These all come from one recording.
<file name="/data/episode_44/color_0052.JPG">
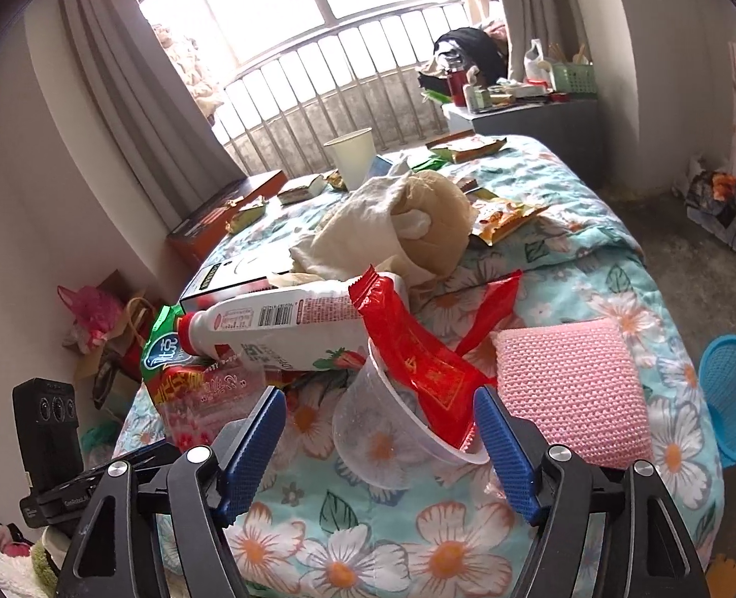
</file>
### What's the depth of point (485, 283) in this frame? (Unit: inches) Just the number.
9.4

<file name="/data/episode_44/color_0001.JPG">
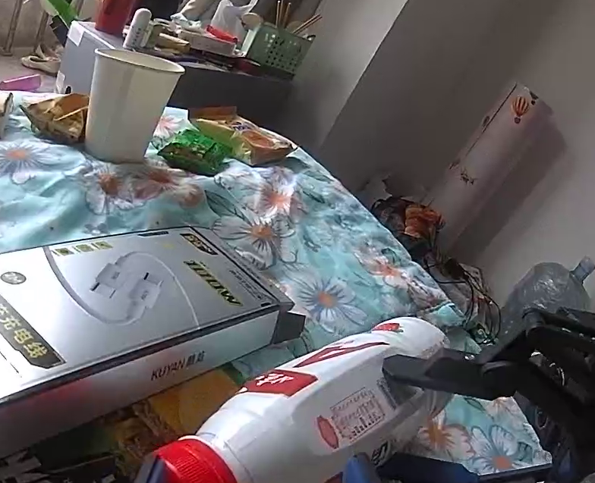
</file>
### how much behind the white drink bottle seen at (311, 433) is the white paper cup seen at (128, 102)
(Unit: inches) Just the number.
7.1

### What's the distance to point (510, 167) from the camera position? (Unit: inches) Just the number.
60.5

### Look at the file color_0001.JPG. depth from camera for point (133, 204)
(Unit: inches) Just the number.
12.4

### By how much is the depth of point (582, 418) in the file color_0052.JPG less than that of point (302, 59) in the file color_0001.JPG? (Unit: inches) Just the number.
50.0

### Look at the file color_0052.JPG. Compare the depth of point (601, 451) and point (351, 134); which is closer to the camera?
point (601, 451)

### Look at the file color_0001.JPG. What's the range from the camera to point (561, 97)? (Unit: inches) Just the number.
59.1

